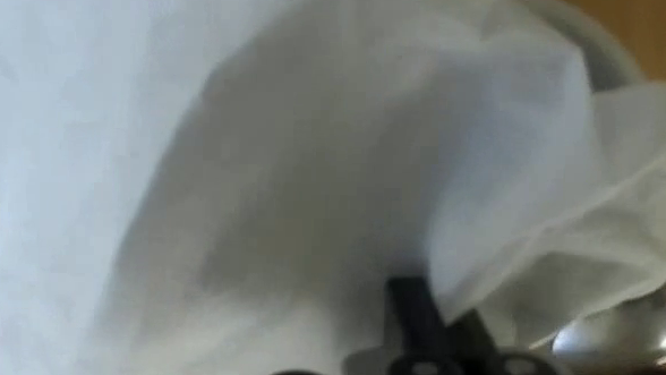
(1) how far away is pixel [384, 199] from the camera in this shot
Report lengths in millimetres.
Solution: 163mm
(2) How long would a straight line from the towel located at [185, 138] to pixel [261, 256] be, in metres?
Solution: 0.029m
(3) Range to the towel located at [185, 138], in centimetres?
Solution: 15.3cm
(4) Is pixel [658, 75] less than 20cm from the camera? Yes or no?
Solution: no
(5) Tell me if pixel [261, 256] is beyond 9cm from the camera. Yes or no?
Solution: yes
